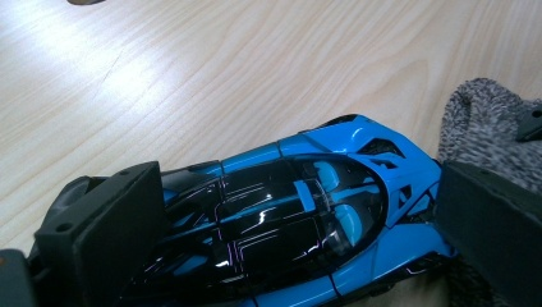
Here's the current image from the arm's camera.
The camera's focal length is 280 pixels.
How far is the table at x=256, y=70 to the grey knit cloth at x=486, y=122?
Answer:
5.0 inches
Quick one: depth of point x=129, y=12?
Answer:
8.9 inches
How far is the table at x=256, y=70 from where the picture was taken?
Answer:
7.0 inches
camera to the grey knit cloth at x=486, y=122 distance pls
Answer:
4.8 inches
